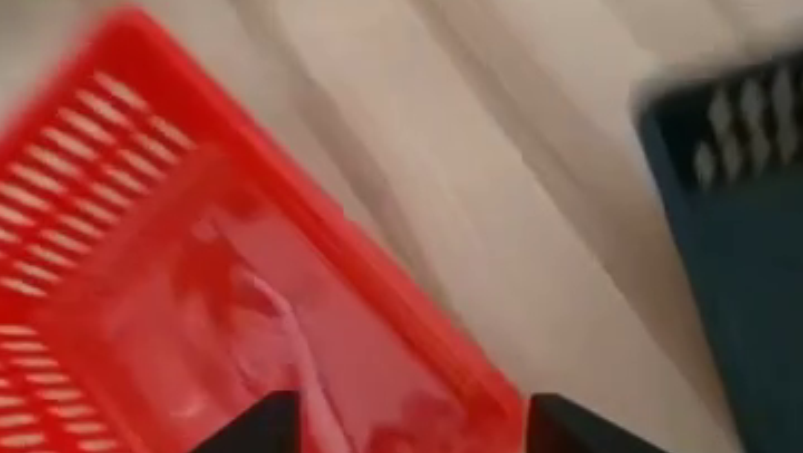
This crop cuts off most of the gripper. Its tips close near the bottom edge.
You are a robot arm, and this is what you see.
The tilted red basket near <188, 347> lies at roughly 227 millimetres from the camera.
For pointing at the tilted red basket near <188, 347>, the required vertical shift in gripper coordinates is down.
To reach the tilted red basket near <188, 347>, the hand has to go left.
